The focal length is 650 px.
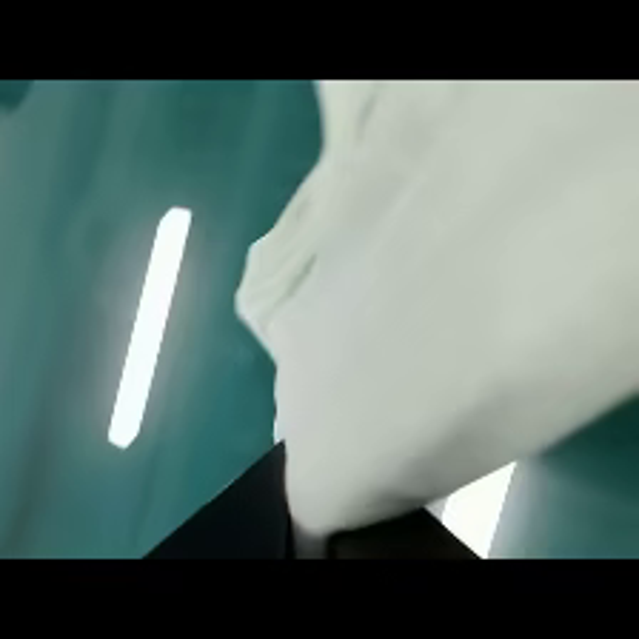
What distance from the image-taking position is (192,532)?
11.6 centimetres

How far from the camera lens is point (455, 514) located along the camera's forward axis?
0.319m

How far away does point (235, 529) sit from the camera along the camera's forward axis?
0.114m

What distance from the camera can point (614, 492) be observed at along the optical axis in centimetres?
27.8

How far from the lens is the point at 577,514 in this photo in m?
0.286

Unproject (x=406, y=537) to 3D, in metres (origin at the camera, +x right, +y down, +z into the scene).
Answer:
(0.022, 0.031, 0.111)

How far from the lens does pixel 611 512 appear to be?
10.94 inches

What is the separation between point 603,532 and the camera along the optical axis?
0.280m

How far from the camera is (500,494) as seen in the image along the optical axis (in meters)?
0.306

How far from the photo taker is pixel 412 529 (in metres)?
0.114
